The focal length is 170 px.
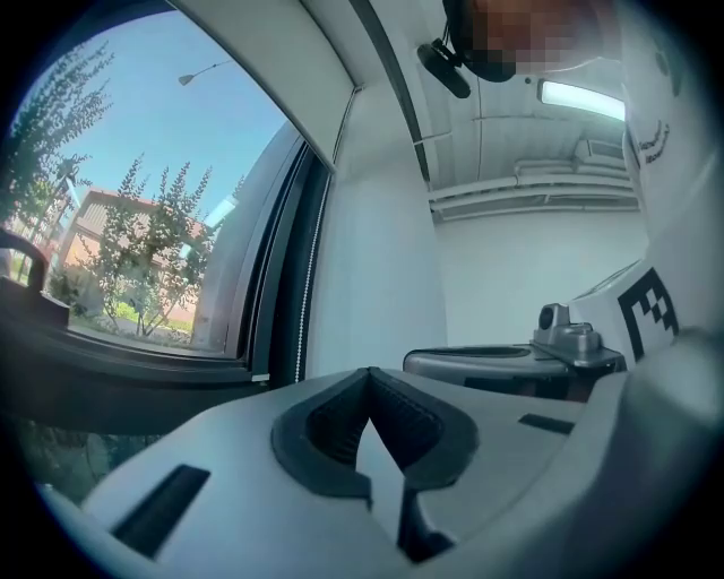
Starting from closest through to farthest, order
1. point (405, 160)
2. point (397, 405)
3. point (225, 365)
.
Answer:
point (397, 405), point (225, 365), point (405, 160)

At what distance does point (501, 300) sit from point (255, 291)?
180.3 centimetres

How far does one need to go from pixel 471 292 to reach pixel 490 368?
1.66 m

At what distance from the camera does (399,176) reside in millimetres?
303

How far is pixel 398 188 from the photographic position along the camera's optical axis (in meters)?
0.30

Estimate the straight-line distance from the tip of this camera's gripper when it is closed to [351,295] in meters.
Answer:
0.18

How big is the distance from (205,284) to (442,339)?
395 millimetres

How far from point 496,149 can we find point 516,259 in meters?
1.09

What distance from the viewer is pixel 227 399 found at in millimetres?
184

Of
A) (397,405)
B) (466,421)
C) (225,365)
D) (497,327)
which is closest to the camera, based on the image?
(466,421)

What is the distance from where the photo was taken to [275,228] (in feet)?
0.98

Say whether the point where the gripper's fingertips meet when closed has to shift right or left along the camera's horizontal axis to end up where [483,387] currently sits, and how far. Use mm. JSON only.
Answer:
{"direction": "right", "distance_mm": 57}

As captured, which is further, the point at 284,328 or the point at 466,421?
the point at 284,328

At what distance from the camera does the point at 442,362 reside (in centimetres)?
9.4

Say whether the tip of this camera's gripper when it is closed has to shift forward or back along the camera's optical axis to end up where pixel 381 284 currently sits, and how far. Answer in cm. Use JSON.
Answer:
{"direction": "forward", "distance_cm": 14.8}

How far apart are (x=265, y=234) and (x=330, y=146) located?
1.002 feet

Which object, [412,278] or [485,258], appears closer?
[412,278]

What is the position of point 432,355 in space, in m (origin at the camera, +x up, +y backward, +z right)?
(-0.046, -0.107, 0.047)

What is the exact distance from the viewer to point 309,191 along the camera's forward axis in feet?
1.20

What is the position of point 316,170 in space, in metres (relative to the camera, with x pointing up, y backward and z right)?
(0.308, -0.385, -0.123)

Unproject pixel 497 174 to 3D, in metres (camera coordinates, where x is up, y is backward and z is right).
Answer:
(1.226, -1.360, 1.438)

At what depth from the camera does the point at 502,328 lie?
126.0 cm

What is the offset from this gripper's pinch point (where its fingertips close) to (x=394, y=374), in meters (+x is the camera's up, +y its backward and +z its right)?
(0.000, 0.013, 0.011)

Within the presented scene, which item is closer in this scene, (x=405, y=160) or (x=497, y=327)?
(x=405, y=160)

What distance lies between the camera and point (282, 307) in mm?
290

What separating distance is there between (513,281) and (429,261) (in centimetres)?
170.9

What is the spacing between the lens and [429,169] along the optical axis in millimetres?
1293
